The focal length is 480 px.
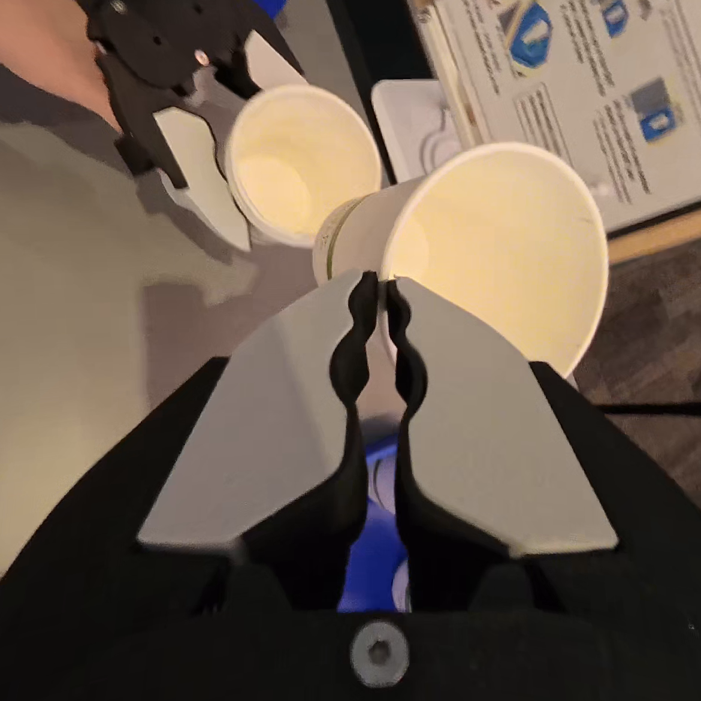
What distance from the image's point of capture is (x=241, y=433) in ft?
0.264

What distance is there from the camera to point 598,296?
164 mm

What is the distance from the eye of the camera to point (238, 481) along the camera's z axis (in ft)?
0.239

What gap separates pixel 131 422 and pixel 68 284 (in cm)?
12.3

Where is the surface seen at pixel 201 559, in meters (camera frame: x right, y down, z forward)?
(-0.018, 0.026, 0.064)

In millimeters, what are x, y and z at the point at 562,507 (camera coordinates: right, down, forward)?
(30, 22, 67)

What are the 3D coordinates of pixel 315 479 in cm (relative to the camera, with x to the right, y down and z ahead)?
(-0.5, 1.8, 7.2)

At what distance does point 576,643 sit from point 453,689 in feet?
0.045

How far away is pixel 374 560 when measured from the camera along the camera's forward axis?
1.589ft

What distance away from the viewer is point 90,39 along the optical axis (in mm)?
233

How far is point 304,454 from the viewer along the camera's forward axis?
0.076m

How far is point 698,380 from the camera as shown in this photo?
1.907m

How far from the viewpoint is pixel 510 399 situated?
0.085 m

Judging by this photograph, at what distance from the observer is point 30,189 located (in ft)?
1.318
